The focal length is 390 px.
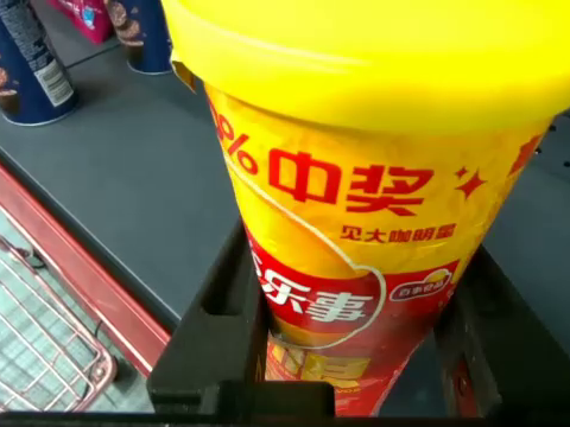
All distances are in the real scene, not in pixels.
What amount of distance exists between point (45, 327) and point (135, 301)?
3.800 feet

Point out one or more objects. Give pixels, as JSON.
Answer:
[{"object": "wire cart", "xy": [6, 320]}]

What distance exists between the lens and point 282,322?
8.9 cm

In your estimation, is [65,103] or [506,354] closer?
[506,354]

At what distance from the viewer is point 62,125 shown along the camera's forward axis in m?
0.369

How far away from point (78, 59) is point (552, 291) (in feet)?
1.626

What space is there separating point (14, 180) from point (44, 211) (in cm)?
5.0

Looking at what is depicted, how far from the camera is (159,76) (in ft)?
1.369

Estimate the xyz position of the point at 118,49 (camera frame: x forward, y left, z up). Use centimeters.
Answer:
(44.6, 18.3, 18.2)

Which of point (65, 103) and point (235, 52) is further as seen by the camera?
point (65, 103)

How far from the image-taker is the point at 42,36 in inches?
13.16

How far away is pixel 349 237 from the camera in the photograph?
0.200 feet

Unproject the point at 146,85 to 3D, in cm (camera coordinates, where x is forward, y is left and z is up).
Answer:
(40.6, 13.8, 12.9)

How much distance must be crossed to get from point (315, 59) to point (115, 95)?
1.328 feet

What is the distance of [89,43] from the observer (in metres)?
0.462

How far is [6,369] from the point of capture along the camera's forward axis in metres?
1.160

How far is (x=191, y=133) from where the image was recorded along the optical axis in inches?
14.22

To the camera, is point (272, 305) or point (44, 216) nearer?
point (272, 305)
